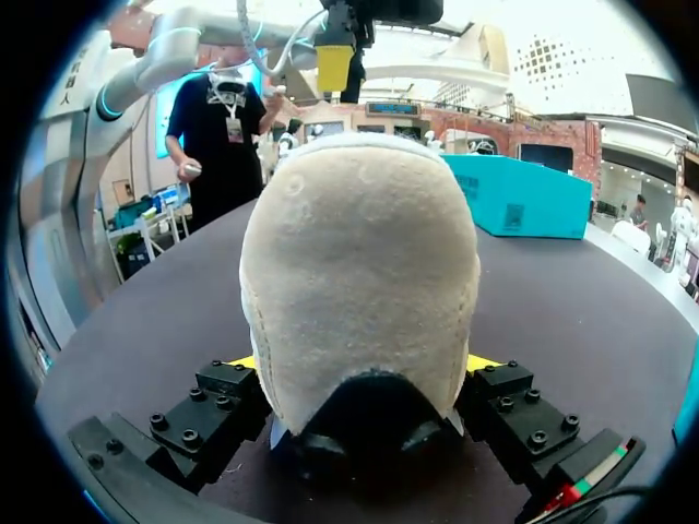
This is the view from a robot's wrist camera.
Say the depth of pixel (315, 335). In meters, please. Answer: Maybe 0.052 meters.
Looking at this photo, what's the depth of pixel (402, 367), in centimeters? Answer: Its depth is about 5.4 centimeters.
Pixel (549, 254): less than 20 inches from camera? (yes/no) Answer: yes
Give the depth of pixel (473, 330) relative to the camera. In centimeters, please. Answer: Roughly 16.0 centimeters.
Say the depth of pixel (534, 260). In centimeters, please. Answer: Estimated at 27.0 centimeters.
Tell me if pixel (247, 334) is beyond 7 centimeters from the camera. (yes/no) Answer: yes
